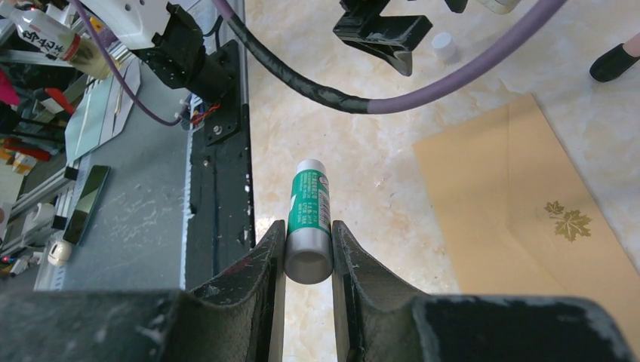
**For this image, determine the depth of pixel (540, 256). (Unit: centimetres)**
24.1 cm.

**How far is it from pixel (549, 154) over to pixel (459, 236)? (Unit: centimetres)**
About 9.6 cm, straight-line.

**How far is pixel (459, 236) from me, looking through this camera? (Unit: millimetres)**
I'd say 277 mm.

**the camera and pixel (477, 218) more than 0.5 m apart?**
no

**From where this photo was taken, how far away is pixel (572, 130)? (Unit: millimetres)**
The depth is 258 mm.

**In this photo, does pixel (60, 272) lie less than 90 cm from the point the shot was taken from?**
yes

